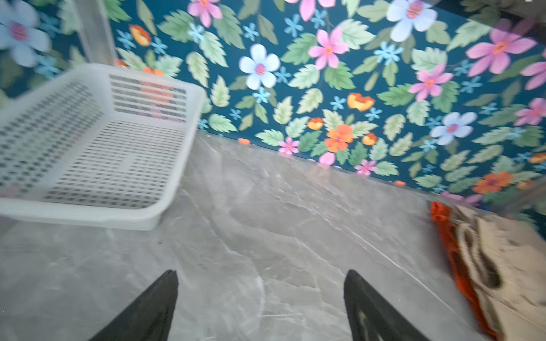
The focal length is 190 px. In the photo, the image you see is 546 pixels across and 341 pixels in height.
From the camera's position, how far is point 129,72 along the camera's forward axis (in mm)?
430

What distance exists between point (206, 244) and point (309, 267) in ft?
0.614

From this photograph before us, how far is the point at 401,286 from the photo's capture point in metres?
0.361

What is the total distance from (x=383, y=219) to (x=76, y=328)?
57.5 cm

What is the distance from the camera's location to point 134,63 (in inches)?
17.78

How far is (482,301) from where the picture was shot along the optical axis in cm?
34.6

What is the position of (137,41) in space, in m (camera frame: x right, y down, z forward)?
(-0.275, -0.271, 0.421)

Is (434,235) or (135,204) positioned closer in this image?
(135,204)

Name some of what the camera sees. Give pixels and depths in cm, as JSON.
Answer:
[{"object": "white perforated basket", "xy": [88, 212], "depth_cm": 21.5}]

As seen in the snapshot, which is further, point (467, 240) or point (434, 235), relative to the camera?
point (434, 235)

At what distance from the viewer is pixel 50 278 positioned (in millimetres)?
251

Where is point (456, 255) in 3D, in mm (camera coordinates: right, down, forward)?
(416, 166, 405)

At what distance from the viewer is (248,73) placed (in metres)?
0.443

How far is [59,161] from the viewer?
0.347 metres

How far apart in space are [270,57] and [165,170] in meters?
0.321

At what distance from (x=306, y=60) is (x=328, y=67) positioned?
0.052 meters

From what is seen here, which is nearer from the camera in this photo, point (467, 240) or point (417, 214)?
point (467, 240)

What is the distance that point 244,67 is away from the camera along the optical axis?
435 mm
